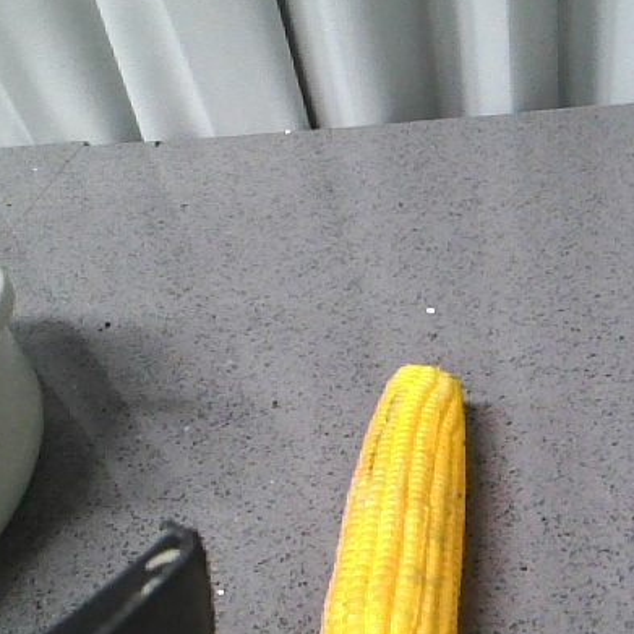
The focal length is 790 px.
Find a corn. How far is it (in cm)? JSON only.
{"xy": [391, 600], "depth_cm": 28.1}
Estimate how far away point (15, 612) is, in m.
0.355
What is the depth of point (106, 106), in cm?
69.9
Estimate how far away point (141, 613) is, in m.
0.092
